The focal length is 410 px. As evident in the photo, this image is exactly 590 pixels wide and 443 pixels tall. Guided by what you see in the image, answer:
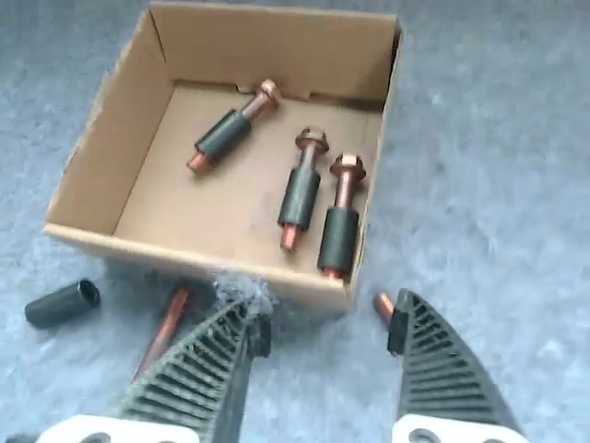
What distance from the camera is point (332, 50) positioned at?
236 mm

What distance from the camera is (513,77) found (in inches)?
9.99

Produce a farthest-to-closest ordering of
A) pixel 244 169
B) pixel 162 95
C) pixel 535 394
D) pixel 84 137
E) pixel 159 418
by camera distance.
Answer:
pixel 162 95, pixel 244 169, pixel 84 137, pixel 535 394, pixel 159 418

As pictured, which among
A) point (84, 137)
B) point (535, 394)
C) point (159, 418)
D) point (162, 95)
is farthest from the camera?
point (162, 95)

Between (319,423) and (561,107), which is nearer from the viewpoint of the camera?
(319,423)

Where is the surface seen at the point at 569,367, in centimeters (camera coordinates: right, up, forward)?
(12.2, -6.7, 19.2)

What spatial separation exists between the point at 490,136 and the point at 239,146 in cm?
15.1

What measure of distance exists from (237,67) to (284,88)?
0.105ft

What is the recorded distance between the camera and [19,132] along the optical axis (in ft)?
0.984

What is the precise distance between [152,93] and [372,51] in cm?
14.0

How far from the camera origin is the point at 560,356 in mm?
195

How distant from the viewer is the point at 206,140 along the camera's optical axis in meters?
0.247

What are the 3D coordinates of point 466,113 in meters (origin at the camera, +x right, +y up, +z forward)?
(0.096, 0.065, 0.250)

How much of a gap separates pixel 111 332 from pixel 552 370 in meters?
0.227

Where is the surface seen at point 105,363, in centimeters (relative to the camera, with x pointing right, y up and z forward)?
(-10.9, -7.7, 22.7)

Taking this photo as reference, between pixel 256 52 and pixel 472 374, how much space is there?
0.721ft

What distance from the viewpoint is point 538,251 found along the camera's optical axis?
0.214 m

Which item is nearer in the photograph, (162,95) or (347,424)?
(347,424)

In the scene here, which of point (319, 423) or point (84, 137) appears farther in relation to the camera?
point (84, 137)

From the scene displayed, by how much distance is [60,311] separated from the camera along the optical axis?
0.230 m

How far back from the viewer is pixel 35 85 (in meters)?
0.315

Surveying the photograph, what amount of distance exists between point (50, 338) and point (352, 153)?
204 millimetres

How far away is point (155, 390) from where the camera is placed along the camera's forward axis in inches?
3.35
